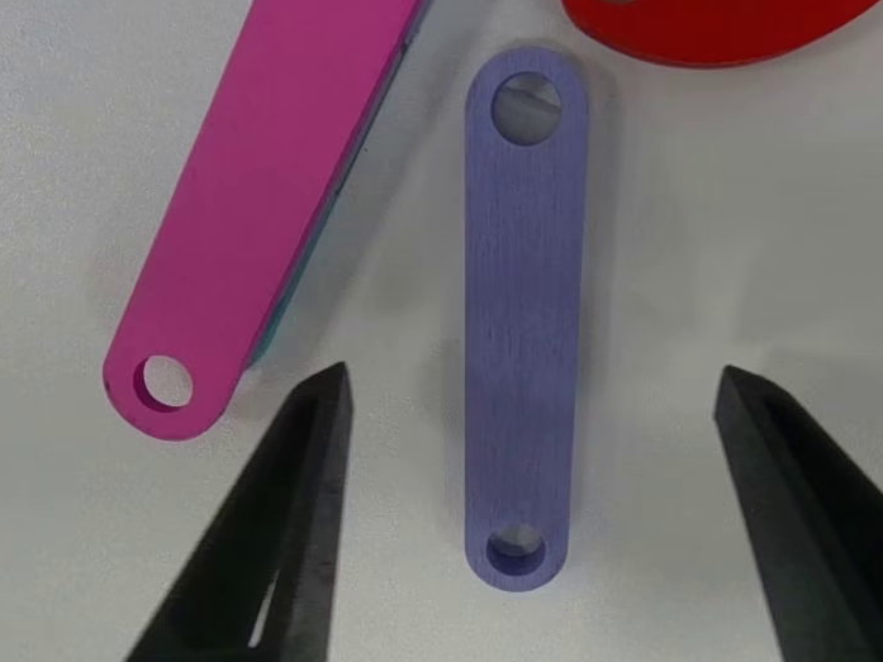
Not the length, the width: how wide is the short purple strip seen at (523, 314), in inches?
0.7in

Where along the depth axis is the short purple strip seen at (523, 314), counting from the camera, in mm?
130mm

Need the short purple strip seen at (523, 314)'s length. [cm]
9.0cm

